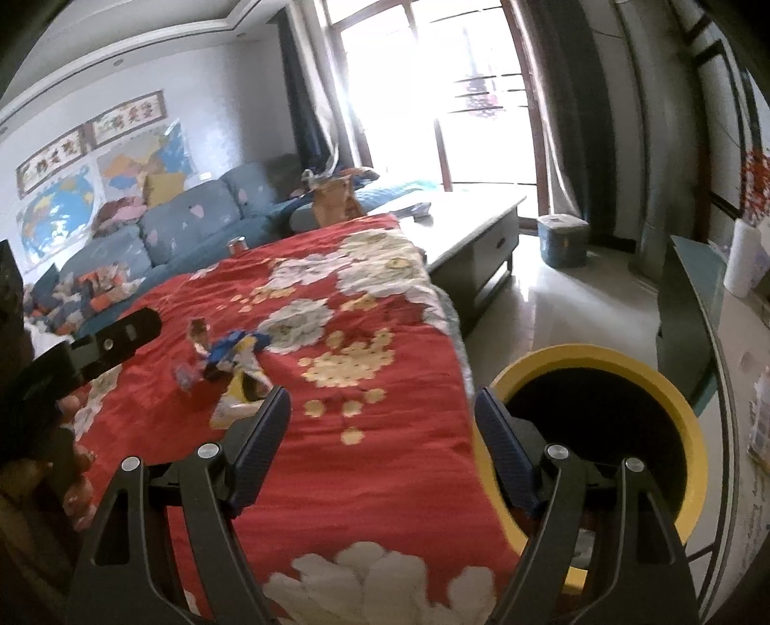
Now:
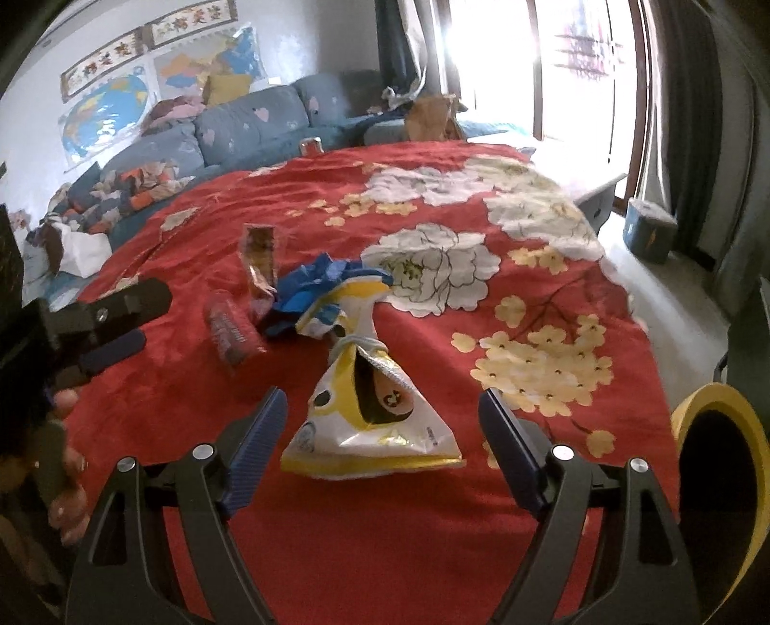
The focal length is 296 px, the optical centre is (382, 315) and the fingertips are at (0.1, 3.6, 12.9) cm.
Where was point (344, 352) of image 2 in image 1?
[236, 373]
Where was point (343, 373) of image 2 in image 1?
[235, 383]
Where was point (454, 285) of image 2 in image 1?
[305, 333]
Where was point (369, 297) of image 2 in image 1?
[251, 346]
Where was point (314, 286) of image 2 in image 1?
[224, 345]
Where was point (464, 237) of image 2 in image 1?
[317, 302]
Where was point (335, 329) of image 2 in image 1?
[234, 363]
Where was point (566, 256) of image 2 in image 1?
[377, 297]
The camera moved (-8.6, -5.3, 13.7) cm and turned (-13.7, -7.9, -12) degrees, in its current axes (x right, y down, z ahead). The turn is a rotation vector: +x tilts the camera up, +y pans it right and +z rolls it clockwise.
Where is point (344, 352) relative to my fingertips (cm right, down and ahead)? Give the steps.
In image 1: (236, 373)
Lens distortion: significant, but it mostly cancels in the depth
Corrected for the turn = (236, 373) rotated by (13.7, 7.9, 12) degrees = (283, 275)
Shift in y = 275 - 352 = -77 px
Pixels from centre = 275 - 315 = -40 px
Depth = (focal length * move down - pixels from centre * move ahead) / shift = (296 * (-5.3) - (-40) * 13.7) / (-77) = (-1568.8 - (-548)) / (-77) = -1020.8 / (-77) = 13.3 cm
Right of the camera = (x - centre x) * depth / focal length = (344 - 382) * 13.3 / 296 = -1.7 cm
Down from the camera = (y - centre y) * depth / focal length = (352 - 315) * 13.3 / 296 = 1.7 cm
From the fingertips = (right, down, depth) - fingertips = (-1.7, 1.7, 13.3) - (0.1, 3.6, 12.9) = (-1.8, -1.9, 0.4) cm
Is that point where the fingertips would close? no
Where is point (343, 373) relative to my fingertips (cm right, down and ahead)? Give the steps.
In image 1: (235, 383)
Lens distortion: significant, but it mostly cancels in the depth
Corrected for the turn = (235, 383) rotated by (13.7, 7.9, 12) degrees = (282, 284)
Shift in y = 284 - 373 = -89 px
Pixels from centre = 284 - 315 = -31 px
Depth = (focal length * move down - pixels from centre * move ahead) / shift = (296 * (-5.3) - (-31) * 13.7) / (-89) = (-1568.8 - (-424.7)) / (-89) = -1144.1 / (-89) = 12.9 cm
Right of the camera = (x - centre x) * depth / focal length = (343 - 382) * 12.9 / 296 = -1.7 cm
Down from the camera = (y - centre y) * depth / focal length = (373 - 315) * 12.9 / 296 = 2.5 cm
From the fingertips = (right, down, depth) - fingertips = (-1.7, 2.5, 12.9) - (0.1, 3.6, 12.9) = (-1.8, -1.1, 0.0) cm
Is that point where the fingertips would close? maybe
